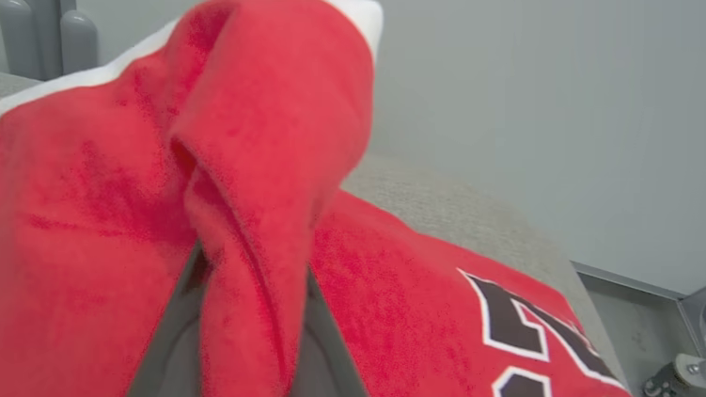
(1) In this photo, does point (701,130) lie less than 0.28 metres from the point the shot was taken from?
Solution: no
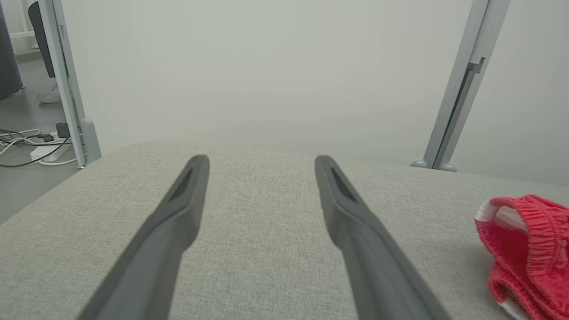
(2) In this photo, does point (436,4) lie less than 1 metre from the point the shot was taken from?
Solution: yes
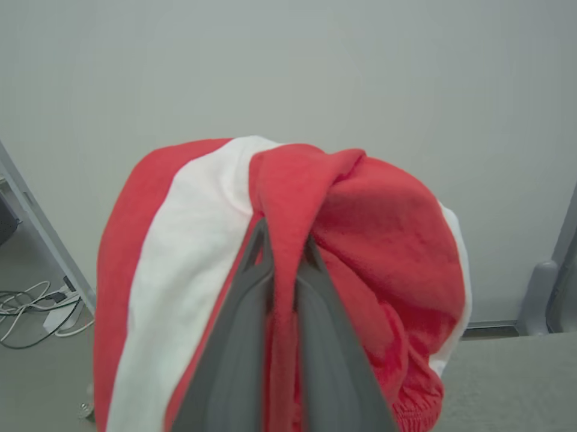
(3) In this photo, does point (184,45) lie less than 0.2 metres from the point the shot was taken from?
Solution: no
